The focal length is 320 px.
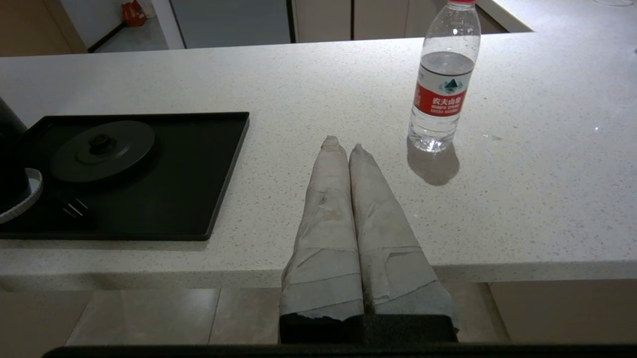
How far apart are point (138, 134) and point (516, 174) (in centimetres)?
52.5

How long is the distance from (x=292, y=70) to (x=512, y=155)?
0.414m

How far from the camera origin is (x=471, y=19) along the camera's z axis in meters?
0.329

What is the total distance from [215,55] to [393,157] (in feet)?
1.639

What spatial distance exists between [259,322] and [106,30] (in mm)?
3079

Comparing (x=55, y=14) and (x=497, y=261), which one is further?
(x=55, y=14)

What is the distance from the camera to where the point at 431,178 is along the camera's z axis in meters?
0.394

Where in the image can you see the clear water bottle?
(443, 79)

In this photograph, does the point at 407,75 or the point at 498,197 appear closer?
the point at 498,197

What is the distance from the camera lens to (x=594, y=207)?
349 mm

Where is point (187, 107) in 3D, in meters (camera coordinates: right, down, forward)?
(-0.229, -0.126, 0.555)

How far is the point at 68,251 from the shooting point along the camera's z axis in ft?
1.142

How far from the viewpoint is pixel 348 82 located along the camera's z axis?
0.580 m

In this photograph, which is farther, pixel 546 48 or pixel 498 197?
pixel 546 48

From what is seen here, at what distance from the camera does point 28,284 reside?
1.115ft

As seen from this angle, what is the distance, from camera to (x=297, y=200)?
384mm

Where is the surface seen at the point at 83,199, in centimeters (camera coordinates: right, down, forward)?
(-30.0, 2.5, 40.3)

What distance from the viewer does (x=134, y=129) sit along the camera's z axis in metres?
0.489
